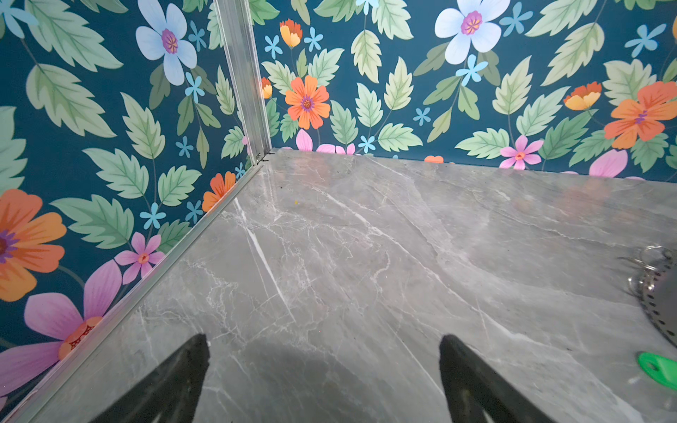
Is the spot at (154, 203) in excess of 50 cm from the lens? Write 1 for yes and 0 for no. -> 0
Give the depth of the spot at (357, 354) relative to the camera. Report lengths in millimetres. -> It's 179 mm away.
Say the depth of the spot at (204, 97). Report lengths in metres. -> 0.370 m.
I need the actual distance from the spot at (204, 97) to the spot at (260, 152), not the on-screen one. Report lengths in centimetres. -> Looks like 15.0 cm.
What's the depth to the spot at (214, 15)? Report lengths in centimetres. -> The spot at (214, 15) sits about 36.9 cm away.
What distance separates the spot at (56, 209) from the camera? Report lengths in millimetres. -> It's about 219 mm away.
